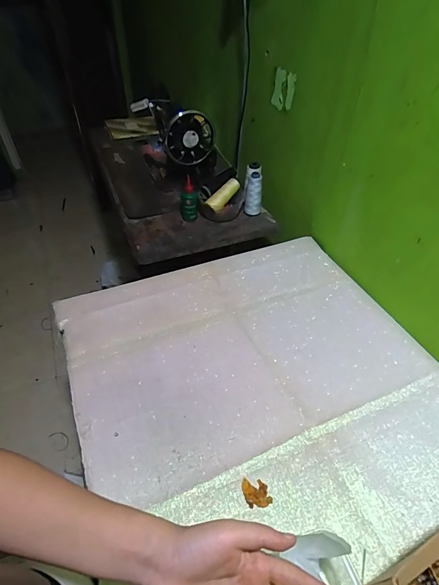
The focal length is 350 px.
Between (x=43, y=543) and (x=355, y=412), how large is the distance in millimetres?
443

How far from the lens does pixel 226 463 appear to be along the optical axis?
1.626ft

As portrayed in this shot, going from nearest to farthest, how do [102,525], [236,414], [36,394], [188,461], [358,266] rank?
1. [102,525]
2. [188,461]
3. [236,414]
4. [358,266]
5. [36,394]

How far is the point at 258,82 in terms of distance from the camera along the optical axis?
855mm

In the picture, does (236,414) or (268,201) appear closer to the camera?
(236,414)

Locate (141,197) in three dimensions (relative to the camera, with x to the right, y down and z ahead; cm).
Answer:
(-23.9, -28.8, 105.9)

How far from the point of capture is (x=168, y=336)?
657 mm

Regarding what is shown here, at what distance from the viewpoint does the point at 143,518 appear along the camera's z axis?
29.2 centimetres

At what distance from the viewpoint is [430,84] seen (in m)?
0.49

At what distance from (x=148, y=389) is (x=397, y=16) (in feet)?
2.22

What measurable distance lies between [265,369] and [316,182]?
0.46m

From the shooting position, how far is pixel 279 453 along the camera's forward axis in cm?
50.5

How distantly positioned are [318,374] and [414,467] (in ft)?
0.60

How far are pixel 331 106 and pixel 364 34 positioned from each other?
0.425ft

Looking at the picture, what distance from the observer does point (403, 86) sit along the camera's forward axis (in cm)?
52.5

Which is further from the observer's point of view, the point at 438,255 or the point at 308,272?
the point at 308,272

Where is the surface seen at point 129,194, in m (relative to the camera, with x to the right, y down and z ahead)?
(-0.280, -0.307, 1.084)

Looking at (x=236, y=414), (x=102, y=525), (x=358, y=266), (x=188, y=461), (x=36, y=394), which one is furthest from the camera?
(x=36, y=394)

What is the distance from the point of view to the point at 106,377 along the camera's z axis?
0.59m

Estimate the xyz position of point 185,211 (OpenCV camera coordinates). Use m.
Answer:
(-0.087, -0.208, 0.890)

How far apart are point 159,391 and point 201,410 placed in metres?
0.08

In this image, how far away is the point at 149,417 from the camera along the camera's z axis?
1.786 feet

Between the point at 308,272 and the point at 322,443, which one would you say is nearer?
the point at 322,443
